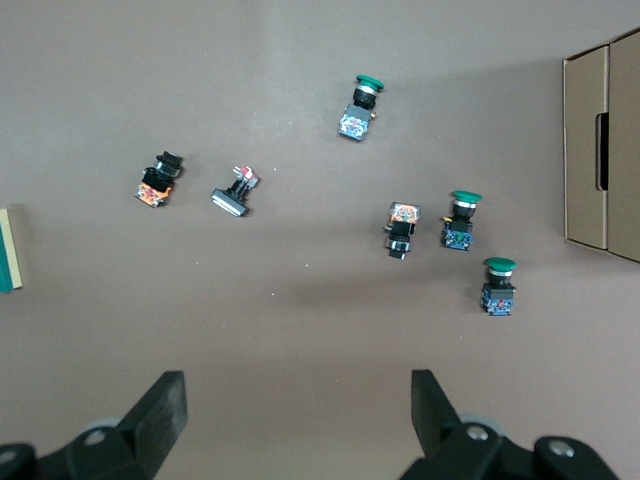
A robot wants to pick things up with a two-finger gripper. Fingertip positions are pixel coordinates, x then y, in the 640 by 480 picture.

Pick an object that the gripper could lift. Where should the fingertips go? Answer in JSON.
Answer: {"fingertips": [[476, 284], [516, 286]]}

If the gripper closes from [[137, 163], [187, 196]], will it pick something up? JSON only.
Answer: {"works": true}

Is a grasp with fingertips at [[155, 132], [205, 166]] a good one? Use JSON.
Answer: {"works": false, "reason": "slips"}

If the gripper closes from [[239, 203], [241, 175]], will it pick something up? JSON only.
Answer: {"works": false, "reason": "too_narrow"}

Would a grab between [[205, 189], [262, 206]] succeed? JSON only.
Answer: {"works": true}

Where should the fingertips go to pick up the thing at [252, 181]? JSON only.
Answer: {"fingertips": [[212, 180], [258, 195]]}

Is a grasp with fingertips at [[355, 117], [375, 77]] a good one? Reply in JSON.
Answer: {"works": false, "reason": "finger_hits_object"}

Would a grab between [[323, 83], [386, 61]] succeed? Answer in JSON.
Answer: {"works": false, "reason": "slips"}

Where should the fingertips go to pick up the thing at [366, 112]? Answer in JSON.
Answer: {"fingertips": [[340, 102], [378, 117]]}

